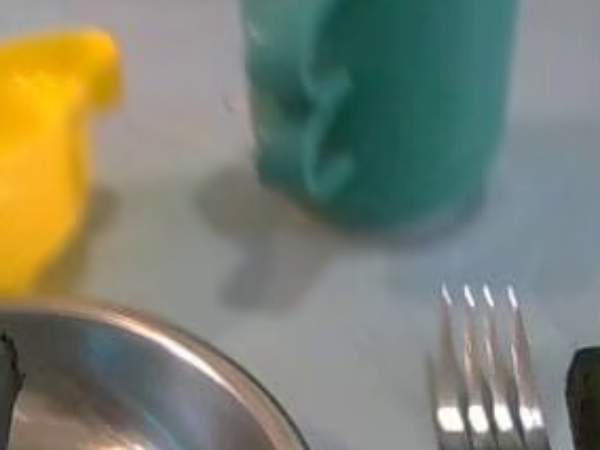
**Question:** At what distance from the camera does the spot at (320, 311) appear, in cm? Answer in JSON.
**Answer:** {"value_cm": 23.0}

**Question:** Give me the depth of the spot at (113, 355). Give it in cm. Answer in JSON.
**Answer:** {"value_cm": 17.8}

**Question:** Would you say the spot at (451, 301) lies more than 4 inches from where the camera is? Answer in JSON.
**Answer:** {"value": true}

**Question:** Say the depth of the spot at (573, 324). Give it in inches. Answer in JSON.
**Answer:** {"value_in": 8.6}

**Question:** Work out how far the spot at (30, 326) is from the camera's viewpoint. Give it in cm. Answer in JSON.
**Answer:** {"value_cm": 18.6}

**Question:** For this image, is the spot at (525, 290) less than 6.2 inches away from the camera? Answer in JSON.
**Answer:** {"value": false}

